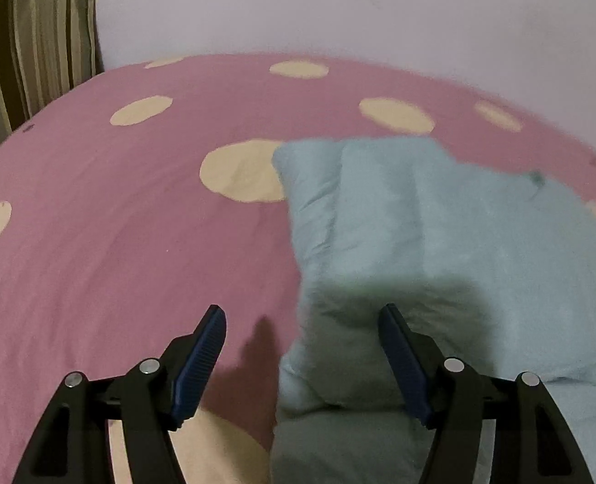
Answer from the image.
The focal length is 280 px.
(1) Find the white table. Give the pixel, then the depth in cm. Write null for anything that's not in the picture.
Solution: null
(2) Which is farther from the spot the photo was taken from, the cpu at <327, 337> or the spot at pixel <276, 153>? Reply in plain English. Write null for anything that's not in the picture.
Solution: null
